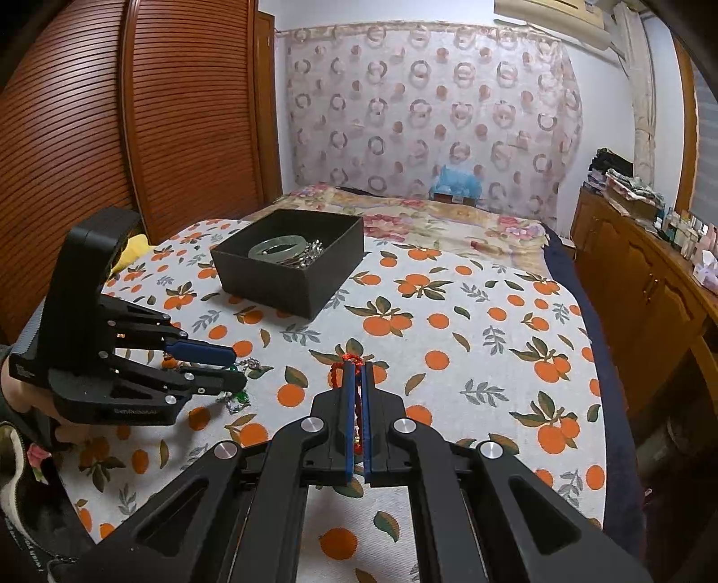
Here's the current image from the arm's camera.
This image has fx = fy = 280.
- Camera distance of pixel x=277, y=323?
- 25.7 cm
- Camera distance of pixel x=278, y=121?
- 190.7 cm
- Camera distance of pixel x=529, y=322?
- 24.6 cm
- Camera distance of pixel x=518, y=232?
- 112.3 cm
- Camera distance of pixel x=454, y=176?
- 179.9 cm
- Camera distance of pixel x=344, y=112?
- 177.7 cm
